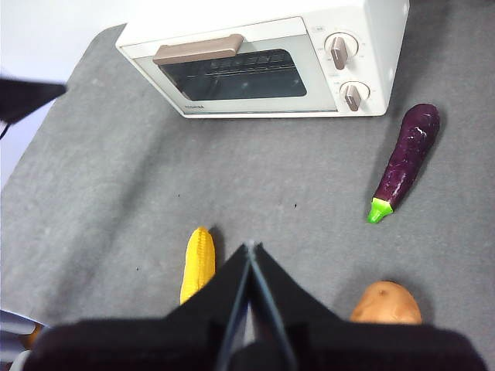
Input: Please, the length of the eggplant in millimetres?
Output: 152 mm
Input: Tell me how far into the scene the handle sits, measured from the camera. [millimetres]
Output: 414 mm
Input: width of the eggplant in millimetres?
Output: 37 mm
